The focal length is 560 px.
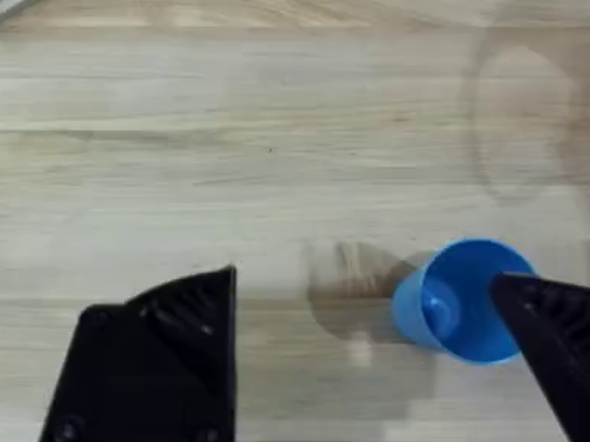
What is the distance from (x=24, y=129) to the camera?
0.461m

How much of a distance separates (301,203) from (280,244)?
0.038m

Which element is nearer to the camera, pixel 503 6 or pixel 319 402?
pixel 319 402

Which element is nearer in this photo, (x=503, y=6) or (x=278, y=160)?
(x=278, y=160)

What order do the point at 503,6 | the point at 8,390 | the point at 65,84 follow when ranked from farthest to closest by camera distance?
1. the point at 503,6
2. the point at 65,84
3. the point at 8,390

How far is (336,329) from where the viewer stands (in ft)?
1.456

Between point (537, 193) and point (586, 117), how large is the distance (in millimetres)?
80

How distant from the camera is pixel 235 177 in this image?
0.465 m

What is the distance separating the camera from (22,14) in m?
0.487

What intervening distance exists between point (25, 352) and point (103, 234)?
110mm

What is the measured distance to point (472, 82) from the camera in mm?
500

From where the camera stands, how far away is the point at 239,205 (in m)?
0.460

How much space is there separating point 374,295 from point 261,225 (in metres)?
0.106

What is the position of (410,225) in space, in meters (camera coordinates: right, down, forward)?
(0.092, 0.004, 0.468)

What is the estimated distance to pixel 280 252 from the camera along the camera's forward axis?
17.85 inches

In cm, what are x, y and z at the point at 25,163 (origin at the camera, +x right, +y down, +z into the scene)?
(-22.4, -4.8, 45.4)

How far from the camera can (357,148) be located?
0.479 meters
